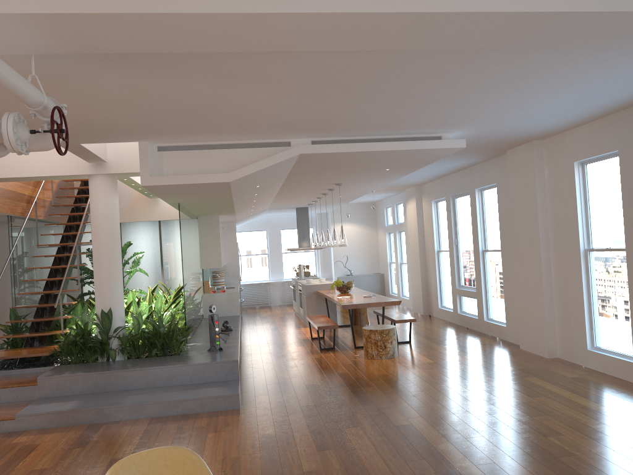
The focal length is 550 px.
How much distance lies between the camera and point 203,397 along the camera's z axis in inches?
212

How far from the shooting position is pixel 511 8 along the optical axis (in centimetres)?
266

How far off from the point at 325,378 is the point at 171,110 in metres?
3.62

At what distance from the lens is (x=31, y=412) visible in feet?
17.0

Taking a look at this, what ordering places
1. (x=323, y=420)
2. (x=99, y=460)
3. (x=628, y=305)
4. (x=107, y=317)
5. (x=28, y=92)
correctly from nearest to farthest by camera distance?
1. (x=28, y=92)
2. (x=99, y=460)
3. (x=323, y=420)
4. (x=628, y=305)
5. (x=107, y=317)

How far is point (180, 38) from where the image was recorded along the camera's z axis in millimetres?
2734

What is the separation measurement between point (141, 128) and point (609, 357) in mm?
5266

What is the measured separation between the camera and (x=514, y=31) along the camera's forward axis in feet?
9.59

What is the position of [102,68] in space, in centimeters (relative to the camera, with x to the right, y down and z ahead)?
(-130, -102, 332)

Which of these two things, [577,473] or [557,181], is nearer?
[577,473]

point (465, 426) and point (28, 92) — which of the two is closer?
point (28, 92)

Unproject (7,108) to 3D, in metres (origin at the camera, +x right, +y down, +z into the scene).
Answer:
(-2.27, -0.95, 4.03)

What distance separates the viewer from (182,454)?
2330 millimetres

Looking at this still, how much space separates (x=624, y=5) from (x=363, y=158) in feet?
11.9

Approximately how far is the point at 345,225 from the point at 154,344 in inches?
367

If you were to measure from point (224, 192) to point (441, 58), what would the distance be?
11.6ft

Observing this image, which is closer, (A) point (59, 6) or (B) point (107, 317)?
(A) point (59, 6)

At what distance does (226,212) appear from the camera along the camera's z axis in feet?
31.7

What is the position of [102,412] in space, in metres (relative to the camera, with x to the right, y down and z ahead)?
(-2.05, 1.68, 5.26)

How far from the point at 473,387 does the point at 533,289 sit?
199 cm

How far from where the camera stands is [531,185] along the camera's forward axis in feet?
22.7

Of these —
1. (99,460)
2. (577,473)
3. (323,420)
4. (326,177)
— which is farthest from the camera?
(326,177)

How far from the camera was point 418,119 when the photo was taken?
5.22 meters
